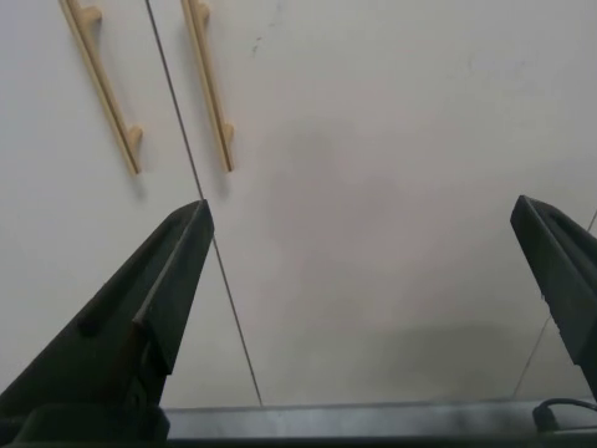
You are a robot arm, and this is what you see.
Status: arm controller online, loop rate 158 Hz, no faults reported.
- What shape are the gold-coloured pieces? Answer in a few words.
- Long, straight bars
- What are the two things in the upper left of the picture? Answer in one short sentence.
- They are gold-coloured bar handles on cabinet doors.
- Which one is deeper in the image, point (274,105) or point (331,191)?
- point (331,191)
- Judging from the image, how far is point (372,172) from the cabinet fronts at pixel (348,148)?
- 34 millimeters
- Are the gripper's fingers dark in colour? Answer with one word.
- Yes
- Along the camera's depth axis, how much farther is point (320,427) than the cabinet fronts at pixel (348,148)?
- 383 millimeters
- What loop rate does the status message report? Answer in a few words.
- 158 Hz
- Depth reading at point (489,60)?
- 302 millimeters
